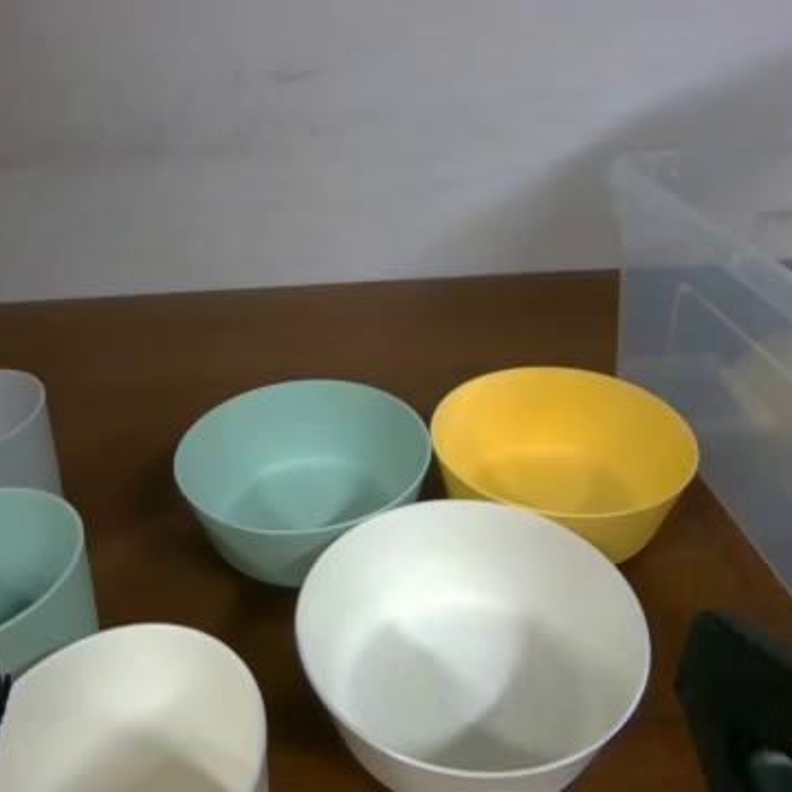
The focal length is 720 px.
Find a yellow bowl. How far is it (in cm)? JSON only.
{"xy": [562, 443], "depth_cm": 38.9}
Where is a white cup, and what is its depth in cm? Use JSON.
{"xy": [133, 716], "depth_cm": 24.0}
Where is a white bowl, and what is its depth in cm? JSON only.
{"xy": [474, 630], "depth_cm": 28.4}
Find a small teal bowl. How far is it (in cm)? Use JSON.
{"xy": [304, 458], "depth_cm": 39.3}
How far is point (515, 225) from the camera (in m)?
0.592
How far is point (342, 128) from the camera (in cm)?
55.4
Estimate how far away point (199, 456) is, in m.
0.347
